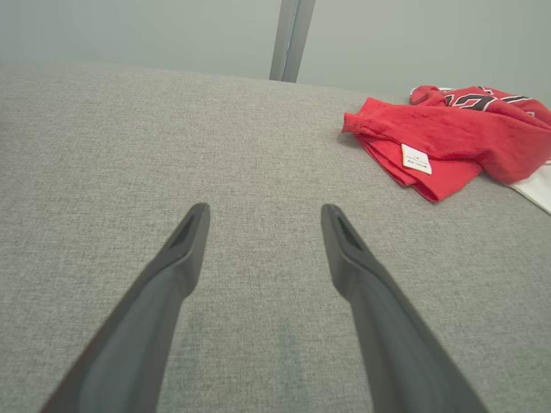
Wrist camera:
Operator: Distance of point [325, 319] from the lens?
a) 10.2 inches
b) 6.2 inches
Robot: b)
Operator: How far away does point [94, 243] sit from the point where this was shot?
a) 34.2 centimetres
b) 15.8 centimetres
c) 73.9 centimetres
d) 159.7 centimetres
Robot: b)
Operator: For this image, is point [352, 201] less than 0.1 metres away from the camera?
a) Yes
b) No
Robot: b)
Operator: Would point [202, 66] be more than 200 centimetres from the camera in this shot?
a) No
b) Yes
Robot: a)
